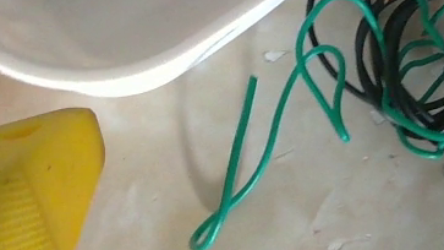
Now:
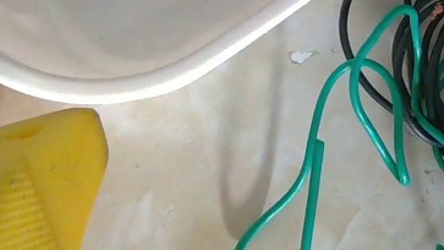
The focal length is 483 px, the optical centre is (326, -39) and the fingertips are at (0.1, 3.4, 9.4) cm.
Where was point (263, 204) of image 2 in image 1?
[235, 188]
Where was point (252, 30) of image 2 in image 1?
[225, 25]
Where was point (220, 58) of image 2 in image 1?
[197, 51]
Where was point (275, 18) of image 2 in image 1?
[247, 15]
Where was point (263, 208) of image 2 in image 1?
[233, 193]
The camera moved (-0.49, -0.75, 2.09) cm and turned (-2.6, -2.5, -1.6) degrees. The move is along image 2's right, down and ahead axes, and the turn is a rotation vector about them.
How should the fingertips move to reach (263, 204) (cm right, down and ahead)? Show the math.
In image 1: (235, 188)
Lens distortion: small
Without the rotation = (235, 188) rotated by (2.6, 2.5, 1.6) degrees = (252, 158)
Shift in y = 158 − 204 = -46 px
Pixels from centre = 158 − (-39) = 197 px
Depth = (focal length × move down − pixels from centre × move ahead) ÷ shift = (483 × (-0.75) − 197 × 2.09) ÷ (-46) = (-362.25 − 411.73) ÷ (-46) = -773.98 ÷ (-46) = 16.8 cm
Right of the camera = (x − centre x) × depth ÷ focal length = (263 − 326) × 16.8 ÷ 483 = -2.2 cm
Down from the camera = (y − centre y) × depth ÷ focal length = (204 − (-39)) × 16.8 ÷ 483 = 8.5 cm
From the fingertips = (right, down, depth) − fingertips = (-2.2, 8.5, 16.8) − (0.1, 3.4, 9.4) = (-2.3, 5.1, 7.4) cm
Between the fingers? no
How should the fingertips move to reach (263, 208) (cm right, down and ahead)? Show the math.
In image 1: (233, 193)
Lens distortion: small
Without the rotation = (233, 193) rotated by (2.6, 2.5, 1.6) degrees = (250, 163)
Shift in y = 163 − 208 = -45 px
Pixels from centre = 163 − (-39) = 202 px
Depth = (focal length × move down − pixels from centre × move ahead) ÷ shift = (483 × (-0.75) − 202 × 2.09) ÷ (-45) = (-362.25 − 422.18) ÷ (-45) = -784.43 ÷ (-45) = 17.4 cm
Right of the camera = (x − centre x) × depth ÷ focal length = (263 − 326) × 17.4 ÷ 483 = -2.3 cm
Down from the camera = (y − centre y) × depth ÷ focal length = (208 − (-39)) × 17.4 ÷ 483 = 8.9 cm
From the fingertips = (right, down, depth) − fingertips = (-2.3, 8.9, 17.4) − (0.1, 3.4, 9.4) = (-2.4, 5.5, 8.0) cm
Between the fingers? no
